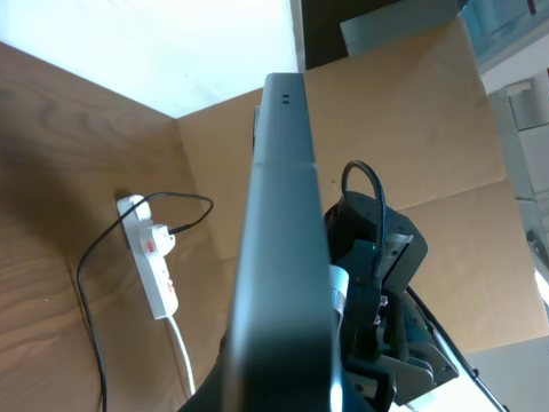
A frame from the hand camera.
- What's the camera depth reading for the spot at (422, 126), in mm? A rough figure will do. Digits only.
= 948
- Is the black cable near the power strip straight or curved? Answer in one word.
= Curved
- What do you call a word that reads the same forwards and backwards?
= A palindrome
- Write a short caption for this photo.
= Robot gripper above a power strip
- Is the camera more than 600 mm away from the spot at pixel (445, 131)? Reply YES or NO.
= YES
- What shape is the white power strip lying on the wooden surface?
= Long and narrow
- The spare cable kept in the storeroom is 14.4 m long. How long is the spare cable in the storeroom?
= 14.4 m
